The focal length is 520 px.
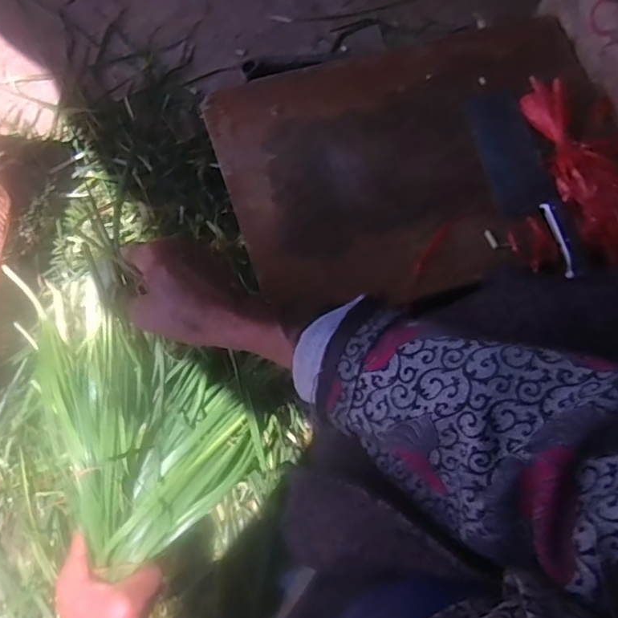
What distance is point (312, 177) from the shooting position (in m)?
0.647

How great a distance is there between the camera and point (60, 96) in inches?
40.86

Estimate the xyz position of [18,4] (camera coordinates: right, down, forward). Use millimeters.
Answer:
(-642, -673, 1140)

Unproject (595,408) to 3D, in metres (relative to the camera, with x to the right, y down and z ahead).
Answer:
(0.148, 0.051, 0.269)

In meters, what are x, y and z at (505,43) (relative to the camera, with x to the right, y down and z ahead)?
(0.277, -0.374, 0.736)

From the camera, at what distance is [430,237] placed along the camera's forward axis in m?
0.645

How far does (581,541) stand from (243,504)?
0.413 metres

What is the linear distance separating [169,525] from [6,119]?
931 mm

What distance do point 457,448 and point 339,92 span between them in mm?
523

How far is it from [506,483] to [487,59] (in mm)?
646

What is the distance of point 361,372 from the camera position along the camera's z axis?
0.341 meters

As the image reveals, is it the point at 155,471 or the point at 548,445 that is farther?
the point at 155,471

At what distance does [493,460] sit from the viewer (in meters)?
0.297

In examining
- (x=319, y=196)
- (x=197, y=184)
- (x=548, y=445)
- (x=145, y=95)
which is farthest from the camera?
(x=145, y=95)

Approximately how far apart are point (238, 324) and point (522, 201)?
43.7 centimetres

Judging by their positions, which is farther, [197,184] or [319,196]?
[197,184]

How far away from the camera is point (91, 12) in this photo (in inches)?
45.07

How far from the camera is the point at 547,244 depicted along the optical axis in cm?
63.7

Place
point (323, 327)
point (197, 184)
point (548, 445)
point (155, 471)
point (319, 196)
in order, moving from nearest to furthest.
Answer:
point (548, 445)
point (323, 327)
point (155, 471)
point (319, 196)
point (197, 184)

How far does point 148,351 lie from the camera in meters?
0.460

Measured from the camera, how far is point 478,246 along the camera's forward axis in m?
0.642

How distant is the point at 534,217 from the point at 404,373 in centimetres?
41.6

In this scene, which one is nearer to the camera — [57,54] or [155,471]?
[155,471]
